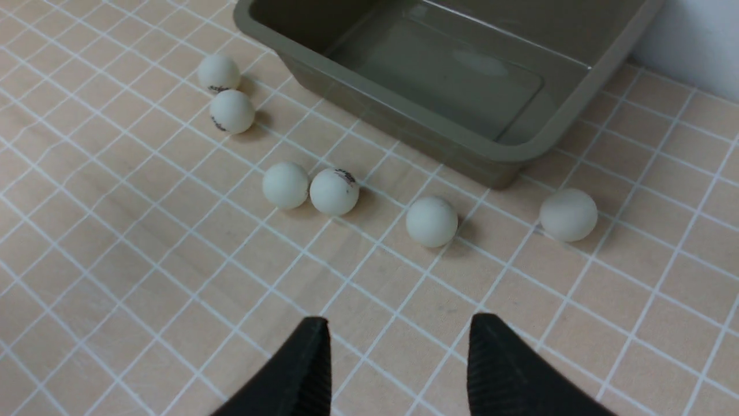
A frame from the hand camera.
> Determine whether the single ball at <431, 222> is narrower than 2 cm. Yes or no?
no
